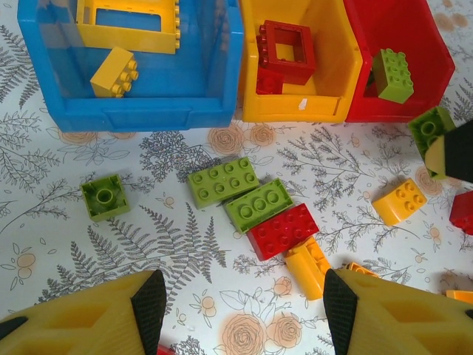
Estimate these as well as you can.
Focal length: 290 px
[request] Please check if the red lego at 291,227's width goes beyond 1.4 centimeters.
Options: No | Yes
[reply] Yes
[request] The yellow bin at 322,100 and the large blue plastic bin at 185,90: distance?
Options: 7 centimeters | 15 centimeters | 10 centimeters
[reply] 15 centimeters
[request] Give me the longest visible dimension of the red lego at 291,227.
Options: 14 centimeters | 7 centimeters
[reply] 7 centimeters
